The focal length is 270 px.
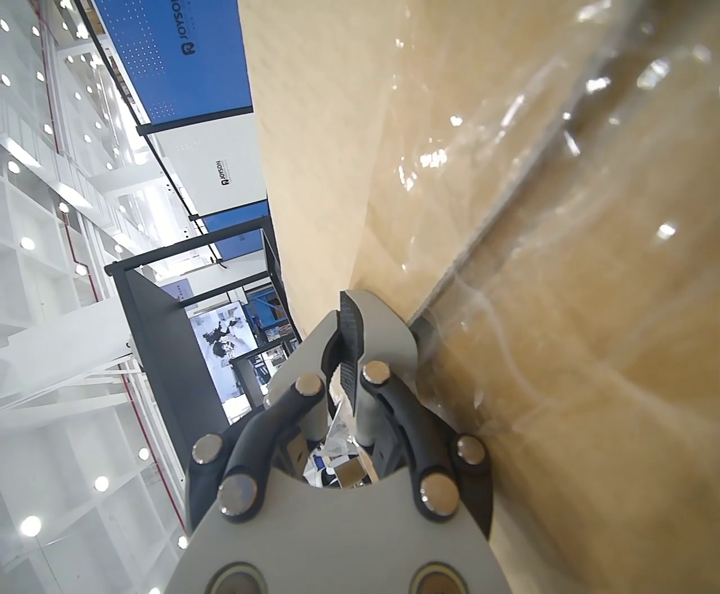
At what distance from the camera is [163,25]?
4.760 feet

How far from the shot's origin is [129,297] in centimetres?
56.7

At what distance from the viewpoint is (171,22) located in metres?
1.455

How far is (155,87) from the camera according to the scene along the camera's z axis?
174.5 cm

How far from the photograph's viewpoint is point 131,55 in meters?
1.512

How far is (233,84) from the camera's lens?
1.976m

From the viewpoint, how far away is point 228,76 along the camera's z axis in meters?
1.902

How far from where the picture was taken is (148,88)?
1728 millimetres

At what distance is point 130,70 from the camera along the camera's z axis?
1.585 m
